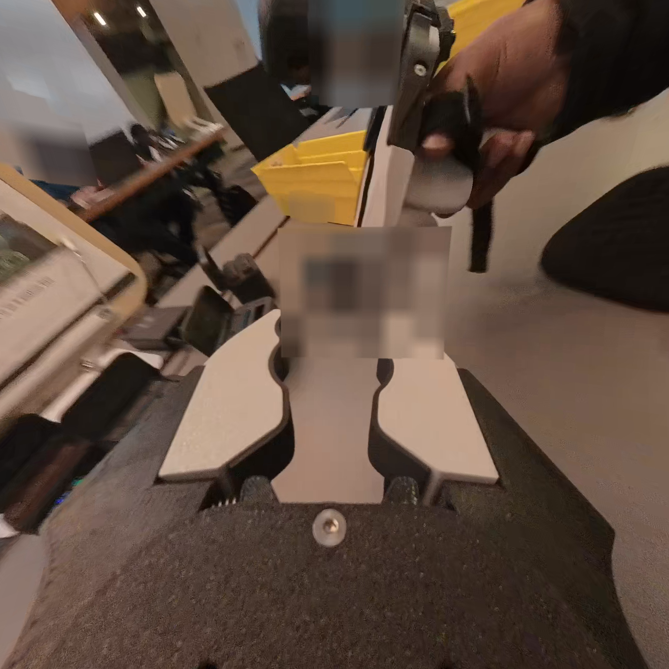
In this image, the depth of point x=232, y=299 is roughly 44.1 centimeters.
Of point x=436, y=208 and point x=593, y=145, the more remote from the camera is point x=593, y=145.
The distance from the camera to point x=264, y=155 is 115.5 centimeters.
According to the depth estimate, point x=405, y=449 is 6.7 centimeters from the camera.
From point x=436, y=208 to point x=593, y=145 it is 38.6 centimeters.
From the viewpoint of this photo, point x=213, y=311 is 29.3 centimeters away.
